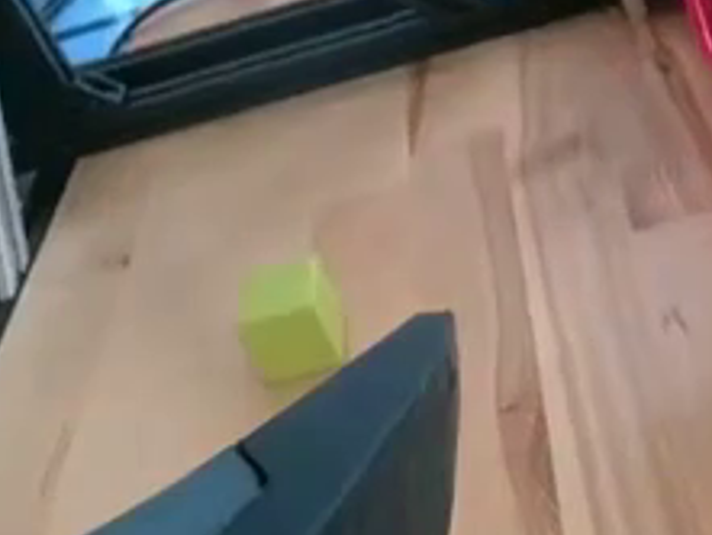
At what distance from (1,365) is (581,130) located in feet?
0.857

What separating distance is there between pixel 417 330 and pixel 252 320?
0.921 ft

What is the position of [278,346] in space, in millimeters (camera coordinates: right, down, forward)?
(-25, 27, 385)

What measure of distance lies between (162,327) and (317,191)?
9.0 centimetres

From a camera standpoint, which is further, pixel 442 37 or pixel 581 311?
pixel 442 37

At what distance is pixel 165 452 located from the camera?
0.395 m

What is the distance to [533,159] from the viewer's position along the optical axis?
1.466 feet

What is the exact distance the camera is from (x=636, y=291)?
1.199ft

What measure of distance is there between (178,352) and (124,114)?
19.1cm

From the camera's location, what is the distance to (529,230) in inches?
16.22

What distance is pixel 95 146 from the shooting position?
1.929 ft

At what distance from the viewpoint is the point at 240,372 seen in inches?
16.26

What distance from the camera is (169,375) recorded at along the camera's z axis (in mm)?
427

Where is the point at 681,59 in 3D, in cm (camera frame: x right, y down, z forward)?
(15.1, -9.7, 46.4)

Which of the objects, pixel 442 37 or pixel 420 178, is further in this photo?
pixel 442 37

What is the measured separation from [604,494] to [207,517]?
0.258 meters

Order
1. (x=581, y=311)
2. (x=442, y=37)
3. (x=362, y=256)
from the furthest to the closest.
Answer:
1. (x=442, y=37)
2. (x=362, y=256)
3. (x=581, y=311)

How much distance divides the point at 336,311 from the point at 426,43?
0.652 feet

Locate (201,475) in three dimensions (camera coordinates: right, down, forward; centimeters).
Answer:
(-1.0, 1.4, 7.6)

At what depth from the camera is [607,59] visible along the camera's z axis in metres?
0.486

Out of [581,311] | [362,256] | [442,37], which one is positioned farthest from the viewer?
[442,37]

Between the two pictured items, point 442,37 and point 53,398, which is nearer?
point 53,398

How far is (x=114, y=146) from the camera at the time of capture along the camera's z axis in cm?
58.8
